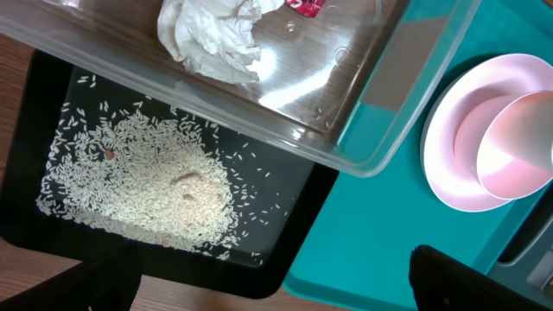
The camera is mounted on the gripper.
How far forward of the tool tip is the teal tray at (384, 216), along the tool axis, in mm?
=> 212 millimeters
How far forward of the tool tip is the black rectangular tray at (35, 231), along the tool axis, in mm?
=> 142 millimeters
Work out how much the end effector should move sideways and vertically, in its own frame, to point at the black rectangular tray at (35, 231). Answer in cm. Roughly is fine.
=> 24 centimeters left, 12 centimeters down
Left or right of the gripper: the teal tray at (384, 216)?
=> right
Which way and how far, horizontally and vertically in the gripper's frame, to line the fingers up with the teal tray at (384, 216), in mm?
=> 135 millimeters right, 150 millimeters down
